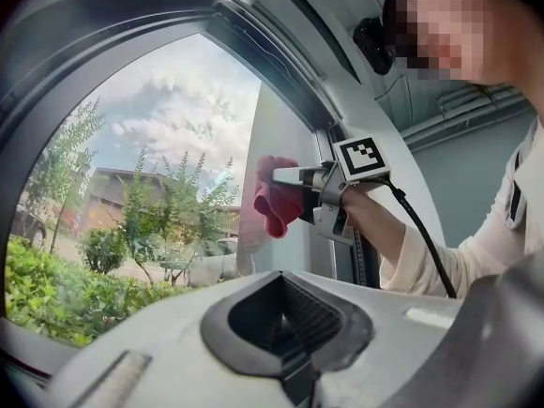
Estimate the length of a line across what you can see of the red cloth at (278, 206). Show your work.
Actual span ≈ 15.8 cm
Endpoints: (278, 157), (278, 237)
Apparent span = 237 − 157 = 80 px
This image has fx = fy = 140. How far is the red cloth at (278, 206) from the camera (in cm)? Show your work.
Distance from the camera = focal length × actual span ÷ apparent span = 140 × 15.8 ÷ 80 = 27.6 cm
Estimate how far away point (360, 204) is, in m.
0.197
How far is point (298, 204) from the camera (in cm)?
25.8
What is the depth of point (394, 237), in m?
0.183
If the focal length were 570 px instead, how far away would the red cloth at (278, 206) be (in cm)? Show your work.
Distance from the camera = focal length × actual span ÷ apparent span = 570 × 15.8 ÷ 80 = 112.6 cm
